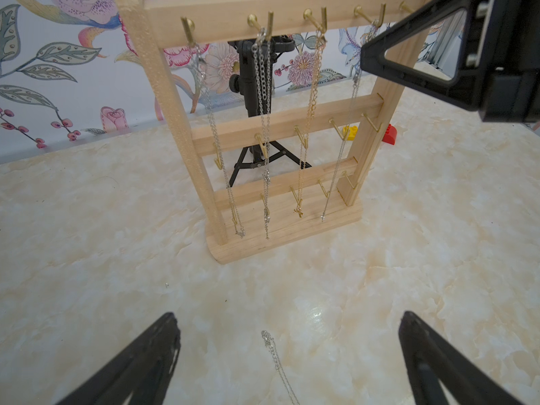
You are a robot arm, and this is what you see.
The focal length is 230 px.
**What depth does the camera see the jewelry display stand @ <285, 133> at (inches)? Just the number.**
9.0

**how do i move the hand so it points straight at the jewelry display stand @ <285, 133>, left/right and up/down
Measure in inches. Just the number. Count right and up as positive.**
[-0.2, +1.5]

